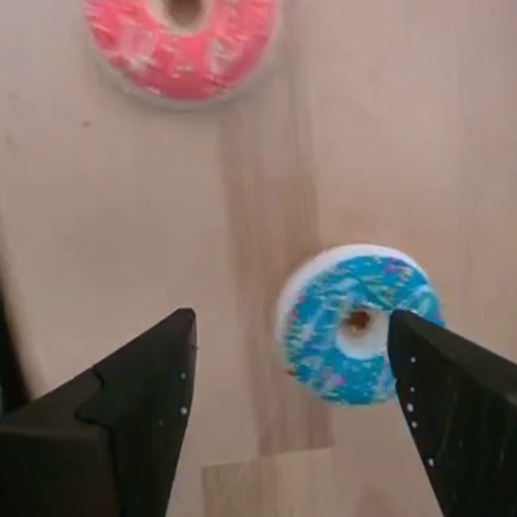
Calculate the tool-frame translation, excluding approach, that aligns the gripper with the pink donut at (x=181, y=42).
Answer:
Left 28 mm, up 65 mm.
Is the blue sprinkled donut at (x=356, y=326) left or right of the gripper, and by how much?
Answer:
Right 17 mm.
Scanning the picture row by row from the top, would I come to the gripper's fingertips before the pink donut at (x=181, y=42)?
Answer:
No.
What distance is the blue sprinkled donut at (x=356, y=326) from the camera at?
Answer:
130 mm.
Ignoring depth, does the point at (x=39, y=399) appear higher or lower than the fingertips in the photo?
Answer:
Lower.
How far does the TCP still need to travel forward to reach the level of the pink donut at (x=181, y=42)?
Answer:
21 mm.
